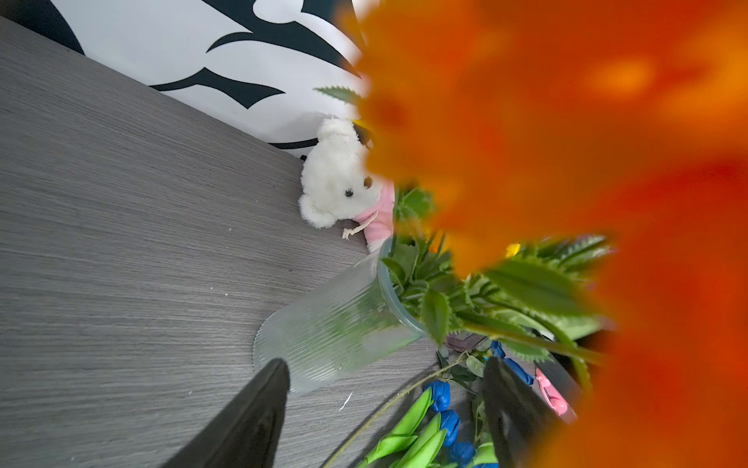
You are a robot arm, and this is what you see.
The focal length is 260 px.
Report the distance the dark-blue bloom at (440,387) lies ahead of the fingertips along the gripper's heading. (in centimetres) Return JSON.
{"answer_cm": 17.4}
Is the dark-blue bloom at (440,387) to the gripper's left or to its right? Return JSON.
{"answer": "right"}
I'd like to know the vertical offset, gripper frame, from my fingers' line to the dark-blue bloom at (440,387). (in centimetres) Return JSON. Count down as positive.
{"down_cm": 27.5}
